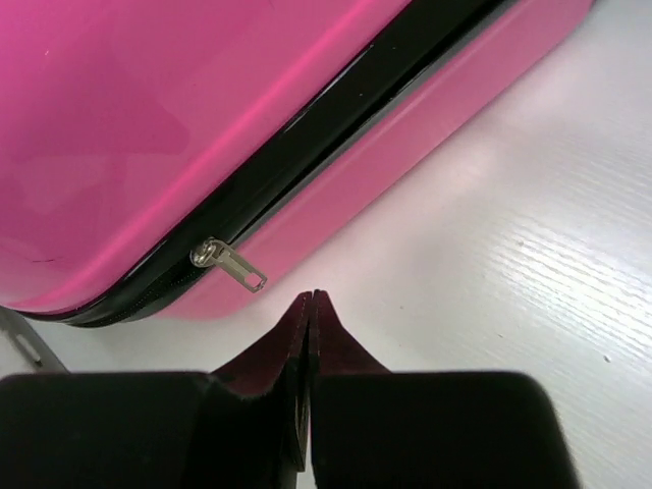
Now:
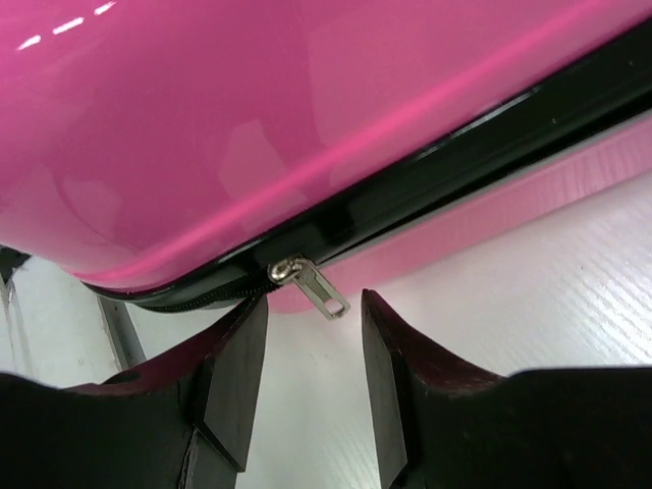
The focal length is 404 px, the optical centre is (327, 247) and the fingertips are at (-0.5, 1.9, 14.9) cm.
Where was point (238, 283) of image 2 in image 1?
[171, 273]
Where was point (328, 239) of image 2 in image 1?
[230, 218]
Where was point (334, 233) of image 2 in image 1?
[233, 212]
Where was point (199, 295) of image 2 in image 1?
[140, 293]
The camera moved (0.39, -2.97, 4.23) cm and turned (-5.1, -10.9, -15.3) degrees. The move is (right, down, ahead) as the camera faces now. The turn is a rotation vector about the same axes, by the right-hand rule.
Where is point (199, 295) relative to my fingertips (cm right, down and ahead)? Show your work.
Same point in image 1: (140, 293)
Lens distortion: small
Corrected for the turn = (140, 293) rotated by (5.1, 10.9, 15.3) degrees = (226, 218)
Parallax in y = 218 − 295 = -77 px
Pixels from centre = 218 − 247 = -29 px
Depth = (focal length × move down − pixels from centre × move ahead) / parallax = (404 × (-2.97) − (-29) × 4.23) / (-77) = (-1199.88 − (-122.67)) / (-77) = -1077.21 / (-77) = 14.0 cm
Right of the camera = (x − centre x) × depth / focal length = (199 − 327) × 14.0 / 404 = -4.4 cm
Down from the camera = (y − centre y) × depth / focal length = (295 − 247) × 14.0 / 404 = 1.7 cm
From the fingertips = (right, down, depth) − fingertips = (-4.4, 1.7, 14.0) − (-0.5, 1.9, 14.9) = (-3.9, -0.2, -0.9) cm
If I closed now, would that point be between the fingertips? maybe
